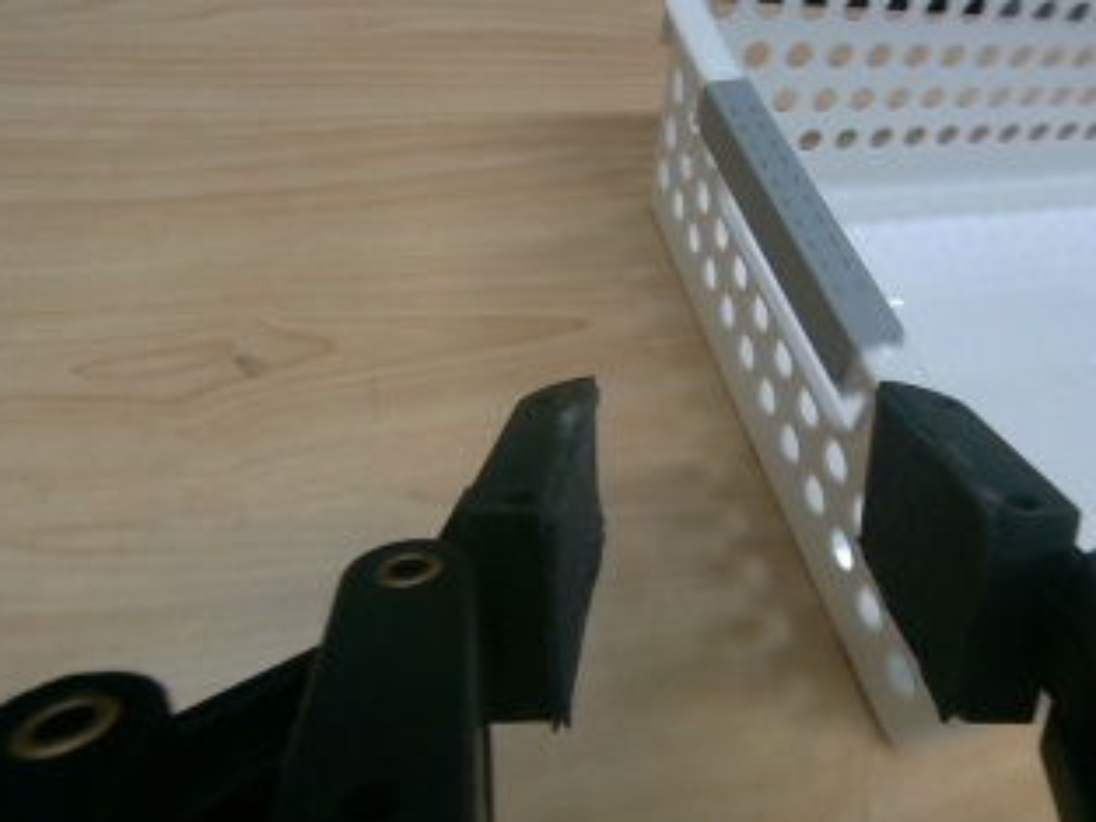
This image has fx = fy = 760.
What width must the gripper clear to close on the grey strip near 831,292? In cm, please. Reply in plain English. Best guess: 1.4 cm.
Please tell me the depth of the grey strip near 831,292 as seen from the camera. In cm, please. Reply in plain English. Close to 13.7 cm.
